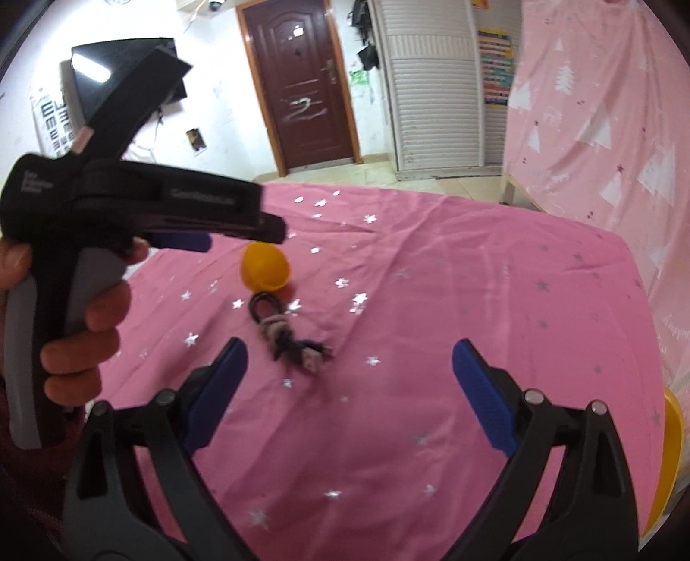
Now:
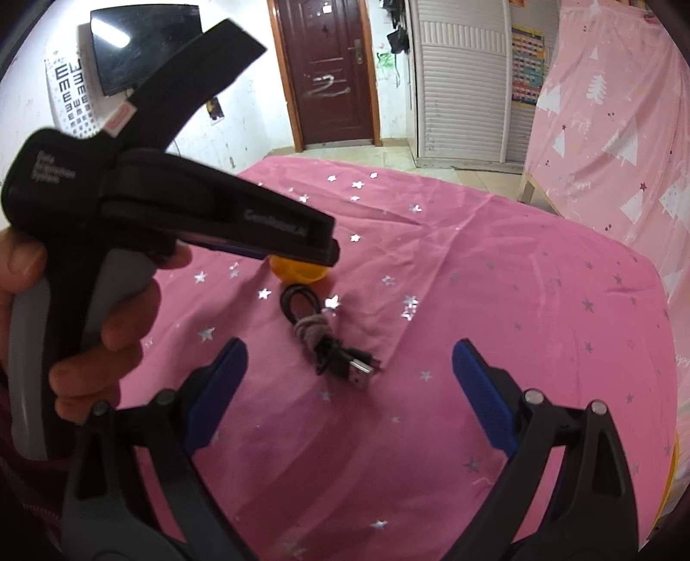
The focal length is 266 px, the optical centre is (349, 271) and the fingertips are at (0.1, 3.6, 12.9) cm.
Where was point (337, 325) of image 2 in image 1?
[297, 323]
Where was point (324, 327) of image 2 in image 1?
[283, 324]
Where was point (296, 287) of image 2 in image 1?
[262, 294]
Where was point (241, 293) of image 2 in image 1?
[219, 305]
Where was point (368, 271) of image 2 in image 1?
[325, 276]
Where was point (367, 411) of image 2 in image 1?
[319, 393]
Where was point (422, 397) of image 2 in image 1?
[370, 379]
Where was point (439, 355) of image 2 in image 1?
[387, 343]
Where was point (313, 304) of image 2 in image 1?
[275, 307]
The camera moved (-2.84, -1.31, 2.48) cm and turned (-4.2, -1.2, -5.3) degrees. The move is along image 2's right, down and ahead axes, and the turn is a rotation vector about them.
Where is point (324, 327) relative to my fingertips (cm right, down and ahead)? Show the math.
In image 1: (283, 324)
Lens distortion: too large to triangulate
Depth by eye ≈ 14.2 cm
Right of the camera = (x - centre x) × depth / focal length = (324 - 349) × 14.2 / 266 = -1.3 cm
Down from the camera = (y - centre y) × depth / focal length = (327 - 271) × 14.2 / 266 = 3.0 cm
From the fingertips = (right, down, depth) - fingertips = (-1.3, 3.0, 14.2) - (0.1, 3.6, 12.9) = (-1.4, -0.6, 1.3) cm
Would closing now pinch that exact spot? maybe
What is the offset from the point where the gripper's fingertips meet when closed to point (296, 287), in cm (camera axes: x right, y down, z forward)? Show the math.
In image 1: (262, 294)
Lens distortion: too large to triangulate
Depth by eye ≈ 16.7 cm
Right of the camera = (x - centre x) × depth / focal length = (296 - 349) × 16.7 / 266 = -3.3 cm
Down from the camera = (y - centre y) × depth / focal length = (287 - 271) × 16.7 / 266 = 1.0 cm
From the fingertips = (right, down, depth) - fingertips = (-3.3, 1.0, 16.7) - (0.1, 3.6, 12.9) = (-3.4, -2.6, 3.8) cm
Would closing now pinch that exact spot? no
